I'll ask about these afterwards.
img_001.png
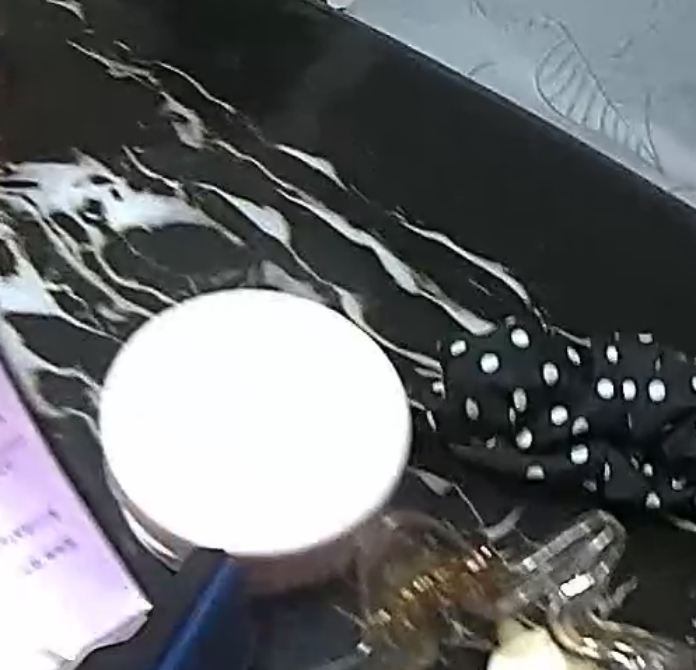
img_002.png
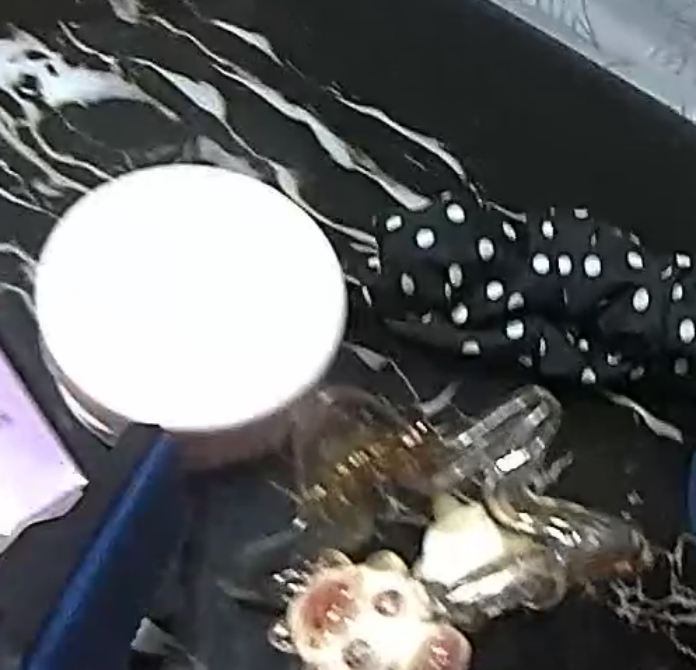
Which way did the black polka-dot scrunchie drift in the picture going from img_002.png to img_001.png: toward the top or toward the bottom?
toward the bottom
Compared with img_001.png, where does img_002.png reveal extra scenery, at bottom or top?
bottom
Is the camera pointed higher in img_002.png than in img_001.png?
no
